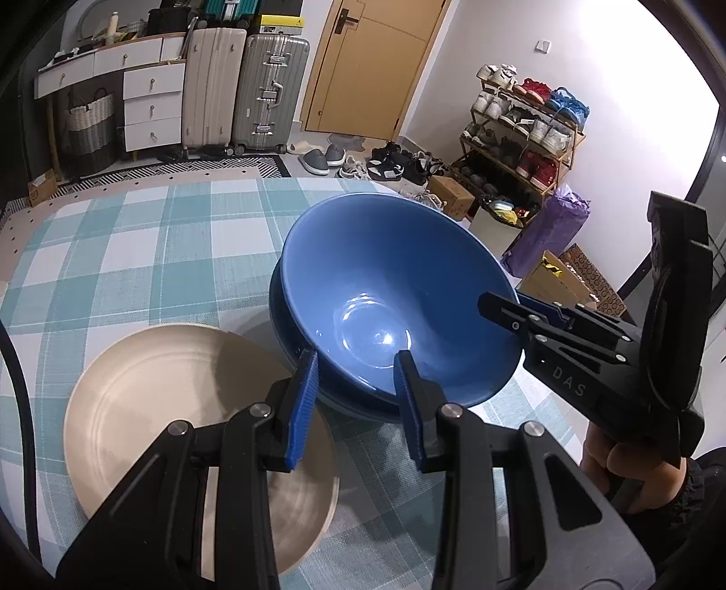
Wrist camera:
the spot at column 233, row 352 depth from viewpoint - 246 mm
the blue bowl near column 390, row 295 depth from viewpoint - 262 mm
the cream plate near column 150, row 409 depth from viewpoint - 189 mm
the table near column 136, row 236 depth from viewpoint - 331 mm
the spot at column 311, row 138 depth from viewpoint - 2342 mm
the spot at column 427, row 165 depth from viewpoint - 2202 mm
